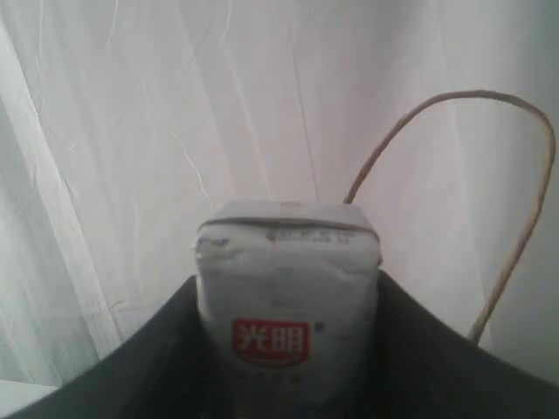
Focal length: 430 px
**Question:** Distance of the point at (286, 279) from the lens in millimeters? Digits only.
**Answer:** 89

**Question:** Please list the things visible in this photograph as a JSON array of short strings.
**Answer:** ["pale grey packet or carton with a red label", "dark gripper", "tan cord-like loop", "whitish translucent sheet"]

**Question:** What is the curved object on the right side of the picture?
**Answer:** It is a thin, tan, cord-like object bent into a loop.

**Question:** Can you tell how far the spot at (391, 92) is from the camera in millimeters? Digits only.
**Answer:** 413

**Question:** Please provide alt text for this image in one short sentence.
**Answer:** A blurry pale packet with a red label sits between dark gripper fingers in front of a whitish sheet.

